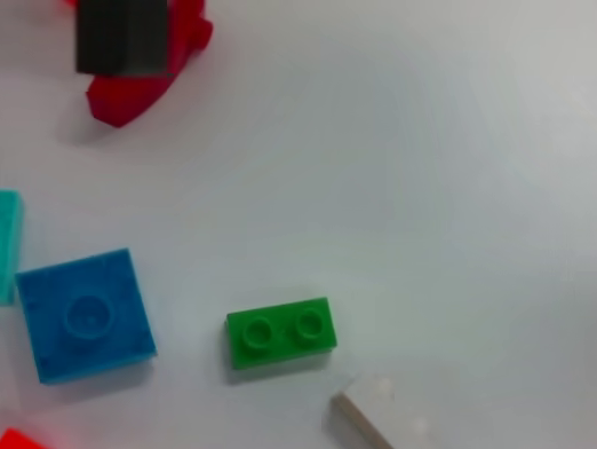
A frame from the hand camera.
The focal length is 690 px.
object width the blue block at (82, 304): 0.03m
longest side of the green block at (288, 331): 0.03m
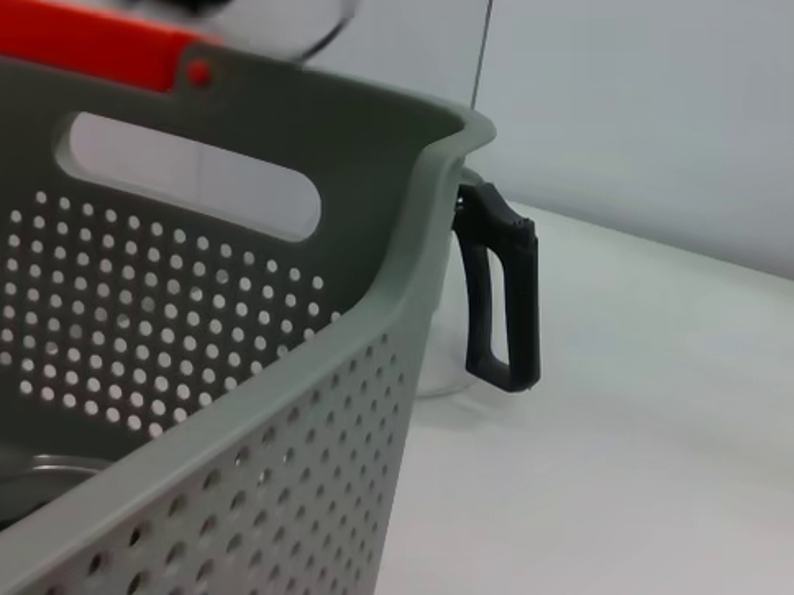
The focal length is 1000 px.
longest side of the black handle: 0.10m
